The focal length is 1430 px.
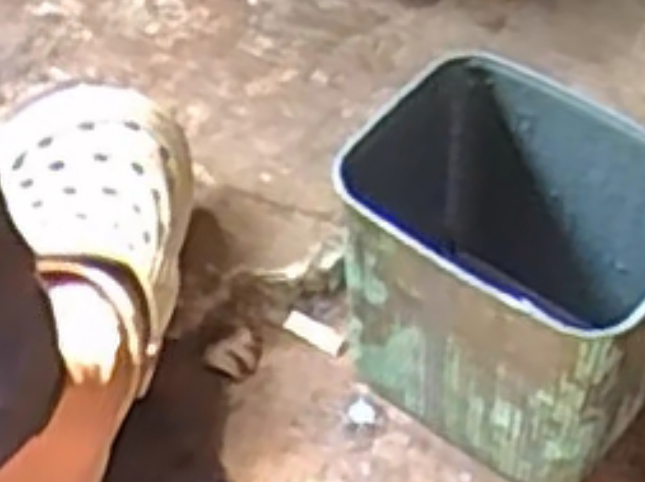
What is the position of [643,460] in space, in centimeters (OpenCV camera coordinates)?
(16.9, 11.5, 74.9)

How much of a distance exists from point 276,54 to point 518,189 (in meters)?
0.25

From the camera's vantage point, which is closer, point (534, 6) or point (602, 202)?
point (602, 202)

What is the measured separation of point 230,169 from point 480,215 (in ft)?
0.59

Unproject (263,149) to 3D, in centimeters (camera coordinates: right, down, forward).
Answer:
(-3.6, -5.6, 87.9)

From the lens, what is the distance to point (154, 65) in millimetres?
931

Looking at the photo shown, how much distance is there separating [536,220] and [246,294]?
0.554ft

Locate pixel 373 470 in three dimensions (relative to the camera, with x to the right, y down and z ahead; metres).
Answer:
(0.027, 0.120, 0.744)

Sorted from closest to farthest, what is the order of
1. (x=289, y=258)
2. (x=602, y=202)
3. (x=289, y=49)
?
(x=602, y=202) → (x=289, y=258) → (x=289, y=49)

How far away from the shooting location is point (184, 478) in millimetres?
761

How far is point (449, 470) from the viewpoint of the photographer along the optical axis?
74.7 centimetres

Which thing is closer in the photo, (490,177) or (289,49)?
(490,177)

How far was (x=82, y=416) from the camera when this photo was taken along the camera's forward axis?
629 mm

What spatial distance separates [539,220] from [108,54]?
334mm

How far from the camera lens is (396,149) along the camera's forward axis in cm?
76.4

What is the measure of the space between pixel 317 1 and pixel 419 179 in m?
0.24

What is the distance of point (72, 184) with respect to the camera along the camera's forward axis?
0.77m

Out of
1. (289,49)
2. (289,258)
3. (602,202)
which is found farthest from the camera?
(289,49)

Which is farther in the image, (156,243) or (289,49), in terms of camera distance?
(289,49)

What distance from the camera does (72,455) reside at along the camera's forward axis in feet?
2.08

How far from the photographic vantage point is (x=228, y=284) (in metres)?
0.80

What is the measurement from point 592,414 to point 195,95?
1.204ft

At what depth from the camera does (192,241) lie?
0.83 m
